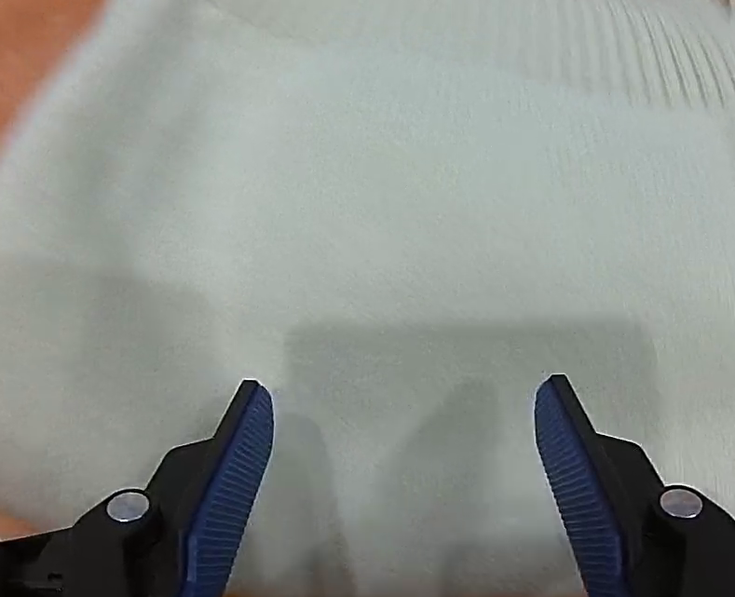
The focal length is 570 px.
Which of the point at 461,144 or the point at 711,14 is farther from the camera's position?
the point at 711,14

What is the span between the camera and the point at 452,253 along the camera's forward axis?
164 mm

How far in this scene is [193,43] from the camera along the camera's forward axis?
193 millimetres

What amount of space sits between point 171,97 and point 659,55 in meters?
0.211

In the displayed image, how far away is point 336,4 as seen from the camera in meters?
0.218

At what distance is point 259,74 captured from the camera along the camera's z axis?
7.62 inches

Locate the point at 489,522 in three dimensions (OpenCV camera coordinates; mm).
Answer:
(29, 55, 131)

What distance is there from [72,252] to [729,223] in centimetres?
21.7

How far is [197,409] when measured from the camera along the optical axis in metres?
0.137

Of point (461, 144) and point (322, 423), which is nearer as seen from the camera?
point (322, 423)

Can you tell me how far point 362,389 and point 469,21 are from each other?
0.163 meters

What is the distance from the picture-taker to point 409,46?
209mm

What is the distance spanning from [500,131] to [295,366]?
0.108 m

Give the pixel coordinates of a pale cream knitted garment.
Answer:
[450,220]

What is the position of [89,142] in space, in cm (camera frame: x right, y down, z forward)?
(-8.8, -4.7, 16.2)

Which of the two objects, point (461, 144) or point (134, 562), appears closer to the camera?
point (134, 562)

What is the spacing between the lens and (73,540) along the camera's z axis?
66 millimetres

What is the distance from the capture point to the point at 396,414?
142 millimetres
